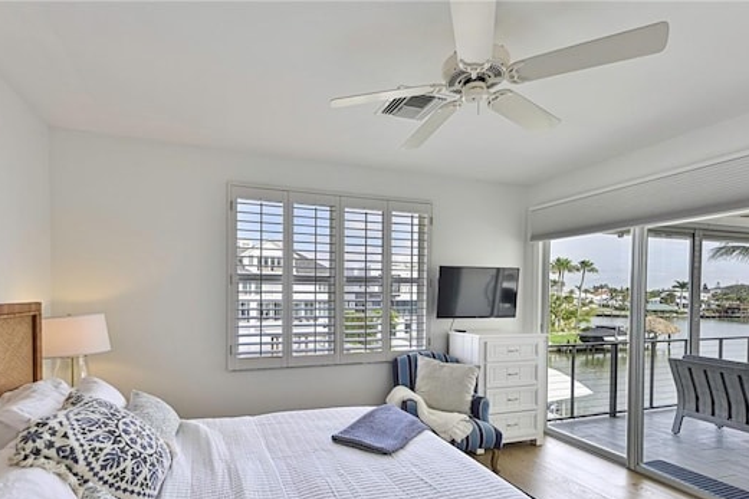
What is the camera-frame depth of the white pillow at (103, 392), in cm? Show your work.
Opposite edges: (76, 385), (127, 403)
Real size across the line of sight ≈ 26.9 cm
Size in the image = √((127 − 76)² + (403 − 385)²) = 54 px
Focal length ≈ 430 px
Depth = focal length × real size ÷ size in the image = 430 × 26.9 ÷ 54 = 214.2 cm
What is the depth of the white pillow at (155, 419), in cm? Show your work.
Opposite edges: (132, 391), (174, 452)
Real size across the line of sight ≈ 37.9 cm
Size in the image = √((174 − 132)² + (452 − 391)²) = 74 px
Depth = focal length × real size ÷ size in the image = 430 × 37.9 ÷ 74 = 220.2 cm
